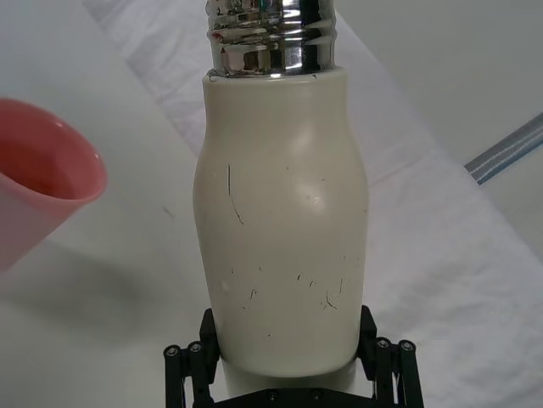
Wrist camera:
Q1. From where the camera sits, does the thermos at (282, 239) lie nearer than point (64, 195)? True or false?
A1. true

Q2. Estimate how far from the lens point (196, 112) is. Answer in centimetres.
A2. Approximately 58.2 cm.

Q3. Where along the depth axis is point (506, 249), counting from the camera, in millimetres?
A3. About 492 mm.

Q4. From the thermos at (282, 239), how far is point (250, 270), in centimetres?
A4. I get 1.7 cm.

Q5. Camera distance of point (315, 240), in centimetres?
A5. Looks like 10.9 cm.

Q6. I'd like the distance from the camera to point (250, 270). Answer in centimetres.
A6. Its depth is about 11.5 cm.

